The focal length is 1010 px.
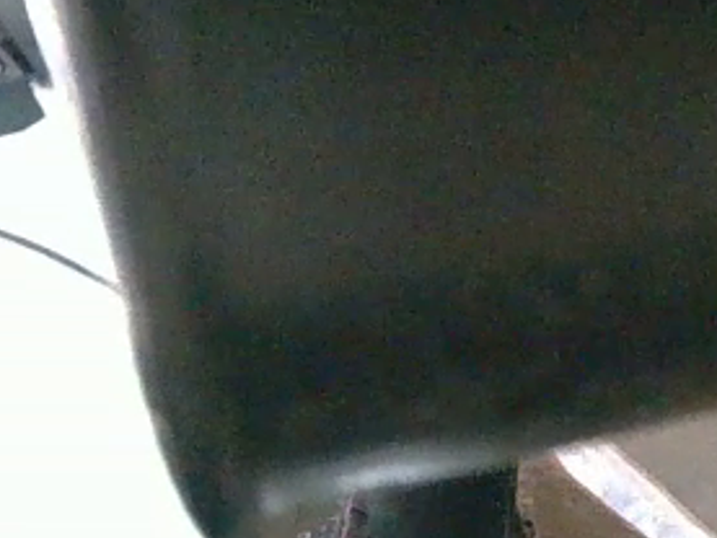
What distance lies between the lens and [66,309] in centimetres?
100.5

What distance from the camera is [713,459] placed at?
0.210 meters

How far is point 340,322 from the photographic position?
0.204ft

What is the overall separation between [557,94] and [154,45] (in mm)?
22

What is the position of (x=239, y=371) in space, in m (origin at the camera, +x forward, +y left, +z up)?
(0.063, 0.007, -0.006)

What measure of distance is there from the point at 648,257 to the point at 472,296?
1.1 centimetres

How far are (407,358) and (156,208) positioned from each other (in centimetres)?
1.8

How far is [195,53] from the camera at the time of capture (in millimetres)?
54

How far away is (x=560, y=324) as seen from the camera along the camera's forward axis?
64 mm

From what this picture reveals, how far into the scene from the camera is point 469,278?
62mm

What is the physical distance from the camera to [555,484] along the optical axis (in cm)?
11.7

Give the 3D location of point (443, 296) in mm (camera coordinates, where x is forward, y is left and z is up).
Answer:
(62, -5, -2)

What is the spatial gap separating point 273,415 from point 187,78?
0.022m

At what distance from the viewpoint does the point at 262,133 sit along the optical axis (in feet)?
0.184

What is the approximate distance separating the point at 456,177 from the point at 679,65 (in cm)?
1.4

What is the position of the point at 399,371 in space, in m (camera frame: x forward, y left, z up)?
(0.064, -0.003, -0.007)

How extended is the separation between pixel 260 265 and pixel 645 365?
0.026m

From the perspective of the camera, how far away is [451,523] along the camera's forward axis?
9.3cm
